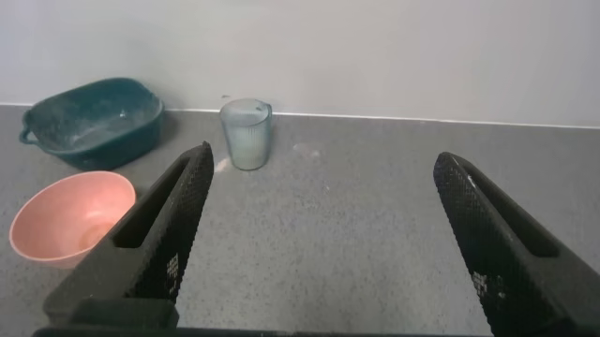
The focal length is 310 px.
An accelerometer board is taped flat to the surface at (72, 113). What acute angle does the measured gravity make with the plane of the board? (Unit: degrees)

26°

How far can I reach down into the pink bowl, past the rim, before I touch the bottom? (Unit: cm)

6.7cm

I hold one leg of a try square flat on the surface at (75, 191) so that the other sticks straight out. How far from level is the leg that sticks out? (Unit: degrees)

21°

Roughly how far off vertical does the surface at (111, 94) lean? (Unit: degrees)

34°

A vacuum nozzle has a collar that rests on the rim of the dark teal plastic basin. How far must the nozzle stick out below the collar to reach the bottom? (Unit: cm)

7.0cm

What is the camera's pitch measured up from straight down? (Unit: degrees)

45°

